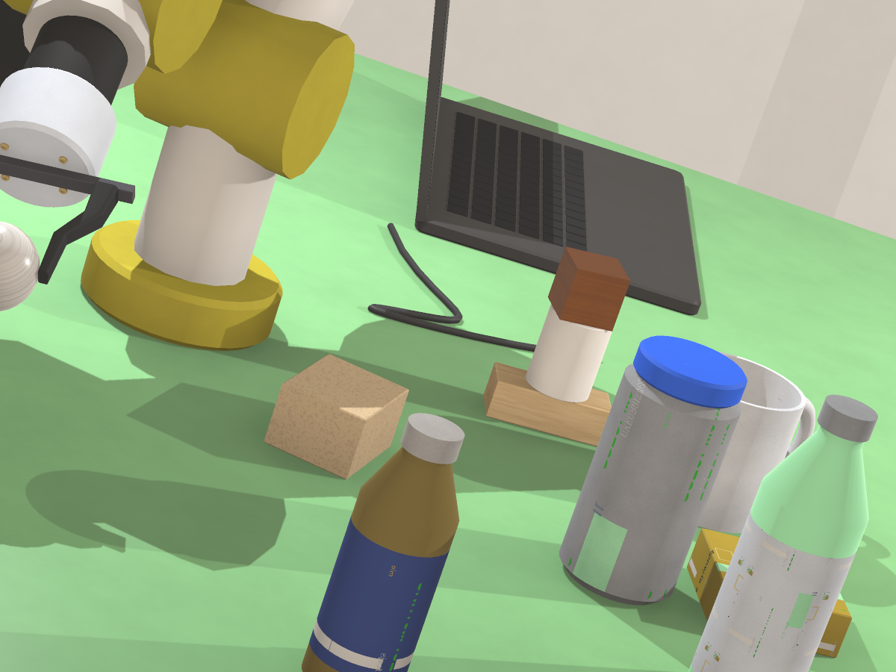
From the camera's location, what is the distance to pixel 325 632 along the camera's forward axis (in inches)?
61.23

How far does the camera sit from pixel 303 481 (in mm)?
1792

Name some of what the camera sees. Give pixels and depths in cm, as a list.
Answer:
- cube (588, 289): 194.1 cm
- laptop (549, 196): 241.0 cm

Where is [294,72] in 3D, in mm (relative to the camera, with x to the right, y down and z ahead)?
(-94, -162, 1867)

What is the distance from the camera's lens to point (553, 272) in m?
2.277

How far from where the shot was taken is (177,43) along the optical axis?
1812 mm

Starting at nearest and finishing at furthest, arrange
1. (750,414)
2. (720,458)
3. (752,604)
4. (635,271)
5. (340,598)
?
(340,598) → (752,604) → (720,458) → (750,414) → (635,271)

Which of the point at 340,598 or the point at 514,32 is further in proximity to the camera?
the point at 514,32

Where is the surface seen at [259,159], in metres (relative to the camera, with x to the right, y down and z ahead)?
(-0.118, -0.110, 1.897)

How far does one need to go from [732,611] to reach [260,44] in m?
0.480

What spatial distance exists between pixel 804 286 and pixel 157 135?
54.0 cm

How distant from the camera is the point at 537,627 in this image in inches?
67.27

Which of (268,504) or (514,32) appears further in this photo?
(514,32)

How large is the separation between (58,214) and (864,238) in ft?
2.730

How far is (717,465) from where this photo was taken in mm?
1755

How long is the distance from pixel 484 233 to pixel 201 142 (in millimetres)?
418

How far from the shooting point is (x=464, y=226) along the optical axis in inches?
89.61

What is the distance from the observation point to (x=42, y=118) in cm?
169.1
